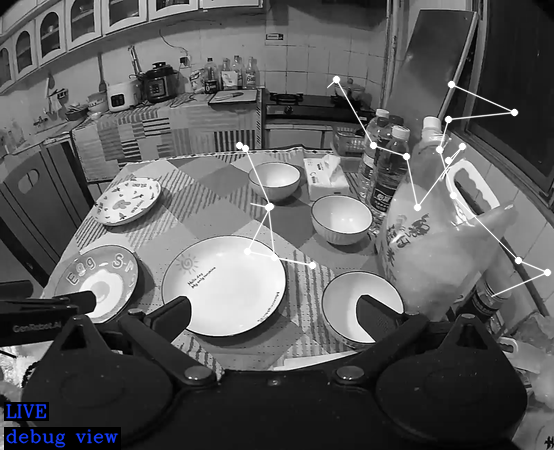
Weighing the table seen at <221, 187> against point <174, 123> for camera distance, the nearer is the table seen at <221, 187>.
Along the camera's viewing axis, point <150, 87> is 136.0 cm out.
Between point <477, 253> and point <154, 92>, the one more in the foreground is point <477, 253>.
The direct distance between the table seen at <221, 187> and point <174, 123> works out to 101.6 cm.
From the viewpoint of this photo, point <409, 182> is 35.7 cm away.
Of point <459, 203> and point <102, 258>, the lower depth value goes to point <459, 203>.
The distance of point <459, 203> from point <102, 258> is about 63.9 cm.
